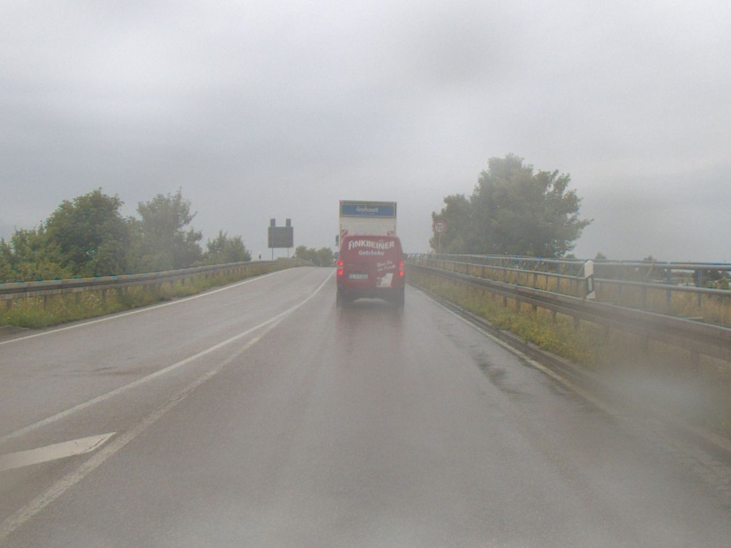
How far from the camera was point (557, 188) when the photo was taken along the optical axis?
53.9m

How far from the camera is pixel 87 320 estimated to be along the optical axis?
22424 millimetres

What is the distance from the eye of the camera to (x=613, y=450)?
7.80m

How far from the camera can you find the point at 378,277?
2609 cm

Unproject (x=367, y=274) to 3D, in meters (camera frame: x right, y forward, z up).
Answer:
(0.04, 26.08, -0.03)

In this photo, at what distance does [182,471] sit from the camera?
23.2 ft

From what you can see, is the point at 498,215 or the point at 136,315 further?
the point at 498,215

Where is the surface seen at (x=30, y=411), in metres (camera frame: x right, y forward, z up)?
(-3.27, 9.93, -1.27)

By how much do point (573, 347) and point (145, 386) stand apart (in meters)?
6.11

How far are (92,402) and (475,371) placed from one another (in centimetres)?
503

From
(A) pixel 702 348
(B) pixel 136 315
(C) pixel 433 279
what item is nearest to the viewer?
(A) pixel 702 348

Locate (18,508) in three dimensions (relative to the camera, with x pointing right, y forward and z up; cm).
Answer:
(-209, 615, -135)

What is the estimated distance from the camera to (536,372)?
1518 centimetres

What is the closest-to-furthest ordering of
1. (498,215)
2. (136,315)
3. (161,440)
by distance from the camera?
(161,440) < (136,315) < (498,215)

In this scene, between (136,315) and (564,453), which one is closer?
(564,453)

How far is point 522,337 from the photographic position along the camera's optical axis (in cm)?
1751

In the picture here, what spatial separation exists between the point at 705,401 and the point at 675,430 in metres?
0.52

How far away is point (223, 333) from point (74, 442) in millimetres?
10208

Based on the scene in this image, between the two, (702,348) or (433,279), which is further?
(433,279)

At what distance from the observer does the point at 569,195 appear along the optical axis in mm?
54701

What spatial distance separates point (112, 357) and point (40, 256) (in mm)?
22739

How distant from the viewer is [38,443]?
321 inches

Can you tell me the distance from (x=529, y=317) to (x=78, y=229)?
2604 cm
